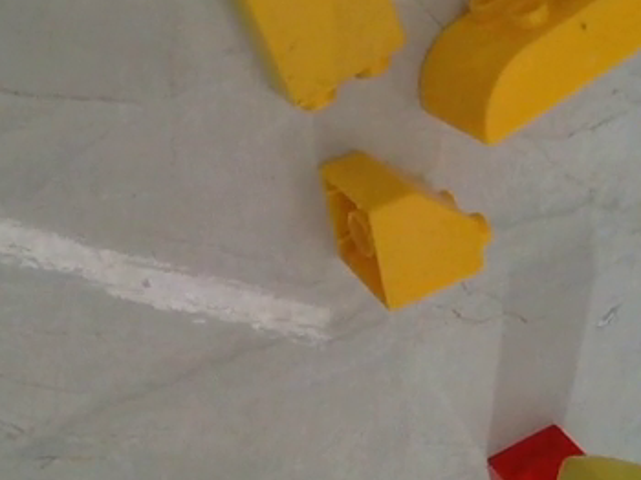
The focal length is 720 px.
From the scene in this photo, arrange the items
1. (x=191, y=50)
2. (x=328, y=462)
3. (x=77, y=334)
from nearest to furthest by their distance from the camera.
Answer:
(x=191, y=50) < (x=77, y=334) < (x=328, y=462)

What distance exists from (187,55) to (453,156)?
0.086m

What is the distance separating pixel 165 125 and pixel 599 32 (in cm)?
10.7

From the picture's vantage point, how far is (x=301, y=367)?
0.227 meters

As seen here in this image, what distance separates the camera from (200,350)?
20.9 cm

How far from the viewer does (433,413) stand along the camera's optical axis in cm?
26.0

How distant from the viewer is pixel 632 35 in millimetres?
180

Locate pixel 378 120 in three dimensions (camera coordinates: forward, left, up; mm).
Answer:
(199, -16, 33)

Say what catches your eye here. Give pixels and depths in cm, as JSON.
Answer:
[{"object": "small red lego", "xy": [532, 477], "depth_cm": 27.3}]

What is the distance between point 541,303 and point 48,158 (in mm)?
172

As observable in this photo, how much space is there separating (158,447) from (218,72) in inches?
4.59

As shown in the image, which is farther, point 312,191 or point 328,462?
point 328,462

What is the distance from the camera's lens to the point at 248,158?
188 millimetres

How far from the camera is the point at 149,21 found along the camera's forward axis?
163 mm

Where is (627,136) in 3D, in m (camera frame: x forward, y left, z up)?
(0.238, -0.098, 0.033)

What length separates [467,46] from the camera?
18.3 cm

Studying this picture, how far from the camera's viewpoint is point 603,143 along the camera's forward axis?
23.6 centimetres

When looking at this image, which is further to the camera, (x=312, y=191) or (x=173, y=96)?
(x=312, y=191)
